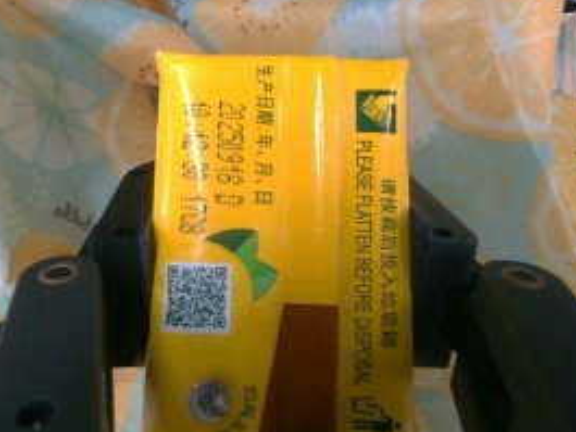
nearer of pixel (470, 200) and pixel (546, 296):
pixel (546, 296)
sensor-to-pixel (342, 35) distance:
12.5 centimetres
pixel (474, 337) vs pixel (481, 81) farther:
pixel (481, 81)
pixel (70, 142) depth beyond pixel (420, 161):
2.3 centimetres
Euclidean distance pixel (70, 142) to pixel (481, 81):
12.4 centimetres
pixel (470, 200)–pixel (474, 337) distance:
5.1 centimetres
